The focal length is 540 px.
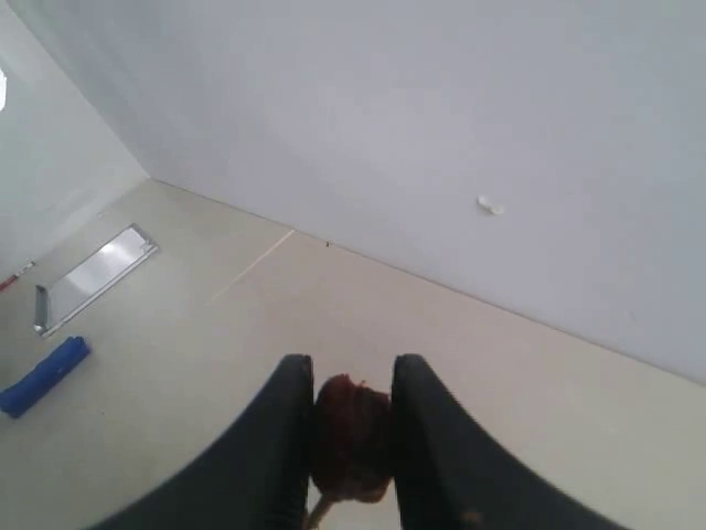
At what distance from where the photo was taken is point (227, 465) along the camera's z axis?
0.075 meters

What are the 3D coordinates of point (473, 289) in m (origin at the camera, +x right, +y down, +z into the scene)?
(0.115, 0.044, 0.511)

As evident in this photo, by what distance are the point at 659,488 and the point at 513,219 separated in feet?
0.597

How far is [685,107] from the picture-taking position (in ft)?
0.751

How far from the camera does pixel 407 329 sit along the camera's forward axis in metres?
0.538

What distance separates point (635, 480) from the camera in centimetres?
32.6

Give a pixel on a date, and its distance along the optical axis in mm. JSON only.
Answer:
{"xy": [351, 436], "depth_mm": 107}

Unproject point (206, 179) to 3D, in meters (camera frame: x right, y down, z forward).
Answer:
(-0.294, -0.130, 1.110)

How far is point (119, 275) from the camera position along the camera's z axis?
1.162 metres

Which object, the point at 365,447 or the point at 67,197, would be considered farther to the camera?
the point at 67,197

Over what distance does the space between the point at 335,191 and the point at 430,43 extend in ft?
0.970

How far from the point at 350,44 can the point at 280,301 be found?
15.75 inches

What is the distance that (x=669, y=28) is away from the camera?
211mm

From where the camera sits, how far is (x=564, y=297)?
40.1 cm

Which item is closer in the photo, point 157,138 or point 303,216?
point 303,216

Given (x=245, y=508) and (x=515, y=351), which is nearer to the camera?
(x=245, y=508)

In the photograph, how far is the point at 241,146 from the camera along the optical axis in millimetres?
754

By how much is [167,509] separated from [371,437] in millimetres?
52
